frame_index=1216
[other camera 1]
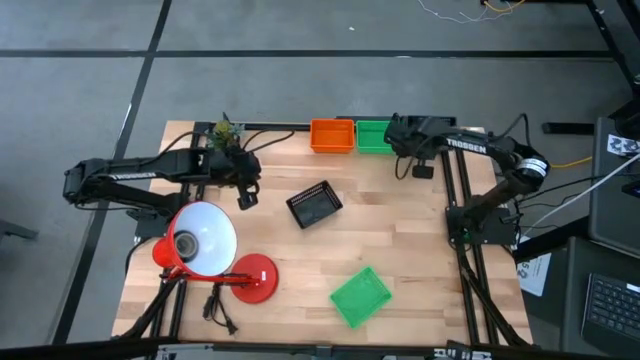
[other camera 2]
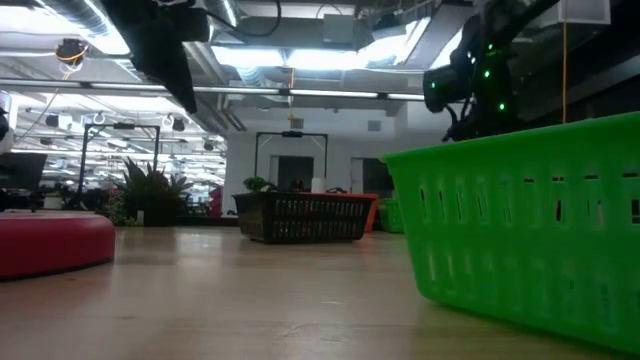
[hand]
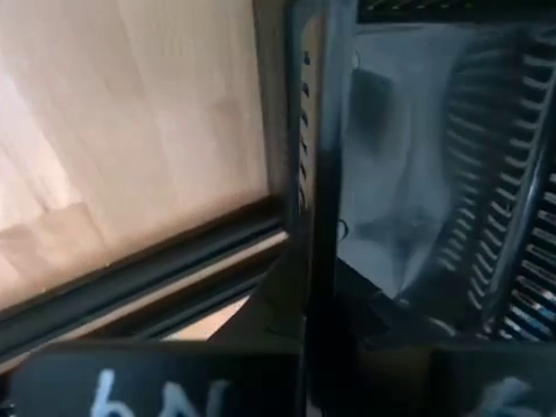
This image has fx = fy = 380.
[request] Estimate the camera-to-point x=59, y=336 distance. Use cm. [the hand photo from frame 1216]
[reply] Depth: 21.5 cm.
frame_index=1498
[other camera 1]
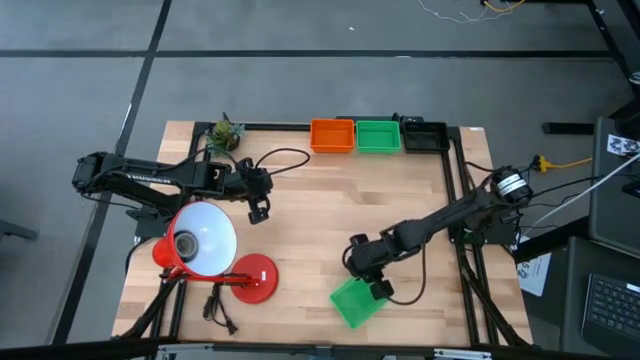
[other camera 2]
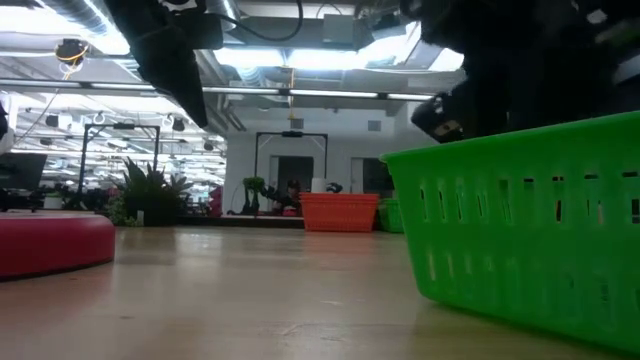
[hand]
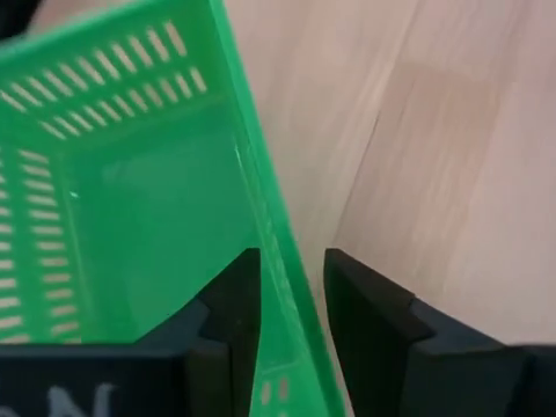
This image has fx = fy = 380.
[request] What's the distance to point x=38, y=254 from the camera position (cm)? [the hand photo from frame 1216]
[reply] Somewhere near 20.2 cm.
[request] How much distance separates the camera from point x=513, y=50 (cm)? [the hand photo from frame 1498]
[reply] 16.5 cm, roughly.
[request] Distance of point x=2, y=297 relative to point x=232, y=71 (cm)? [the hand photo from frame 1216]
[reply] Roughly 18.3 cm.
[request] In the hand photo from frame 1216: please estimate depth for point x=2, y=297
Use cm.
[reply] Close to 20.7 cm.
